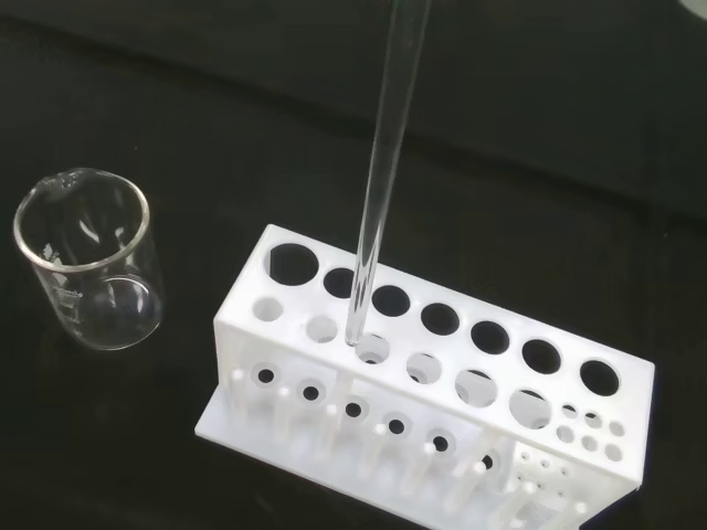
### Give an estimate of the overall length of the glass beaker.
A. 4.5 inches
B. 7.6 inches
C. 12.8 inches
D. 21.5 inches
A.

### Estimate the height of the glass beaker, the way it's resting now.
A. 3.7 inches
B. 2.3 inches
A.

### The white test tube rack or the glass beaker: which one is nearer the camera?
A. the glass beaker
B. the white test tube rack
B.

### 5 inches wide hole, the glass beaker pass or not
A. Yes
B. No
A.

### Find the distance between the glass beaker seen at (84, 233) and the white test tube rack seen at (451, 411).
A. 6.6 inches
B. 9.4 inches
B.

